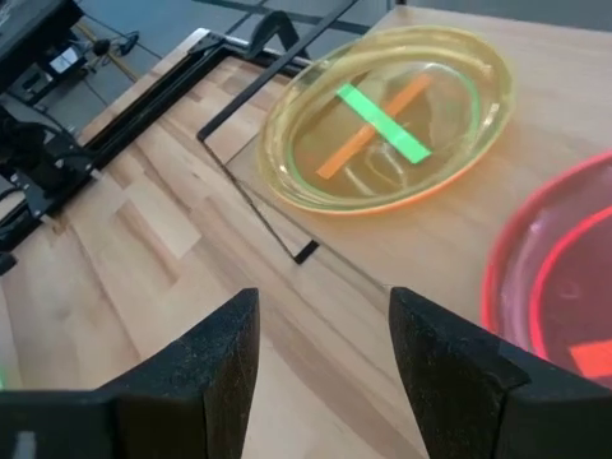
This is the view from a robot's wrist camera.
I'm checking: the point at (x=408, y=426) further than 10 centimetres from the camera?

Yes.

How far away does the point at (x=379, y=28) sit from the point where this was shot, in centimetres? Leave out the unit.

32.9

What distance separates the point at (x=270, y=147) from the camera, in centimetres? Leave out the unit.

28.2

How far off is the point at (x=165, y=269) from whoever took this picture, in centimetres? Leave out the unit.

48.6

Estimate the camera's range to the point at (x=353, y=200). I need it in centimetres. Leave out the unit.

23.6

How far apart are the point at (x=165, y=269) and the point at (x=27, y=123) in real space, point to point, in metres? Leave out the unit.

0.347

